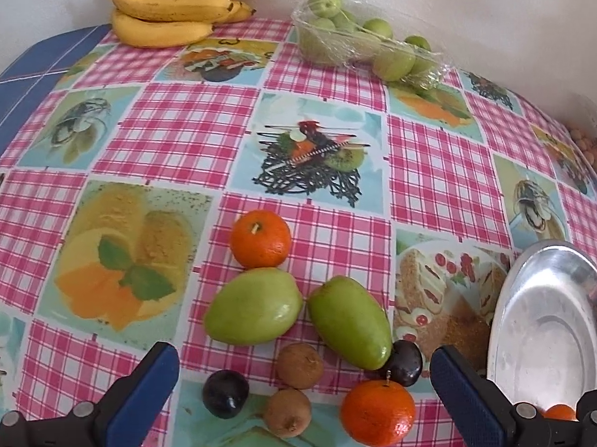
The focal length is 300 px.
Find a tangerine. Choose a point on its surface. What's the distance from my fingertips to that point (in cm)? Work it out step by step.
Where the fingertips would meet: at (301, 335), depth: about 13.1 cm
Tangerine: at (260, 241), depth: about 16.8 cm
Ahead = object depth - fingertip depth = 16.8 - 13.1 = 3.7 cm
Right of the fingertips: about -2.3 cm
Down from the fingertips: about -4.3 cm
Distance = sqrt(ahead^2 + right^2 + down^2) = sqrt(3.7^2 + (-2.3)^2 + (-4.3)^2) = 6.1 cm
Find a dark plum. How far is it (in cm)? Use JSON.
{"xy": [224, 395], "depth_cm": 13.8}
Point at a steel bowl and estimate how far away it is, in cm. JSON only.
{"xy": [547, 319], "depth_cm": 20.2}
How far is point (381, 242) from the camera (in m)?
0.209
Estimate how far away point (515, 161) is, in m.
0.274
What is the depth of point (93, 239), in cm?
18.3
